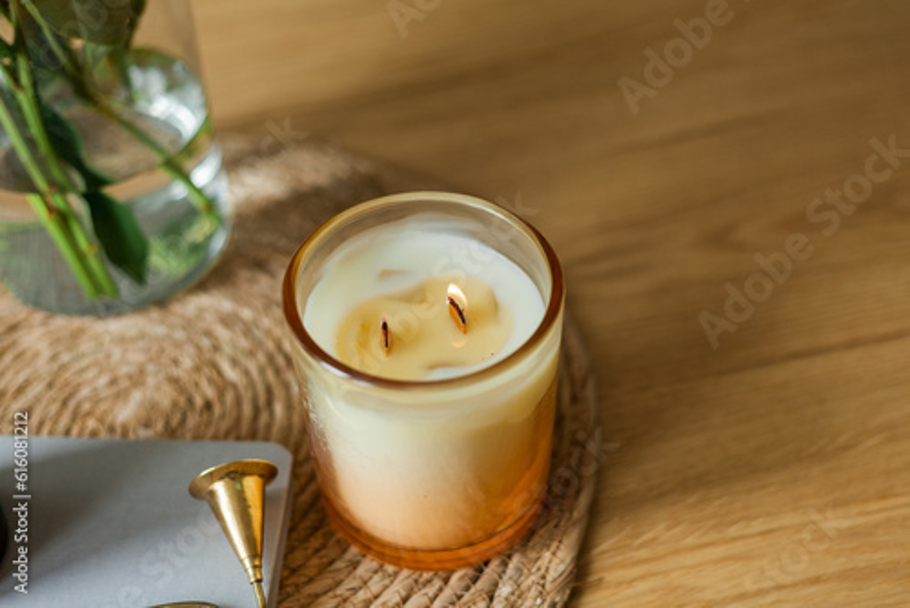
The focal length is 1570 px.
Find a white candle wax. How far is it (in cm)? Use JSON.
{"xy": [441, 428], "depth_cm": 44.4}
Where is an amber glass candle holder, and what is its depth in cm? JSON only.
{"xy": [434, 426], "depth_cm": 44.3}
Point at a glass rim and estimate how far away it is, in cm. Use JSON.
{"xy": [424, 385], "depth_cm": 43.0}
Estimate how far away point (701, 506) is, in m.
0.508
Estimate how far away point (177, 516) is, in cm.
50.2
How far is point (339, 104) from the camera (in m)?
0.654
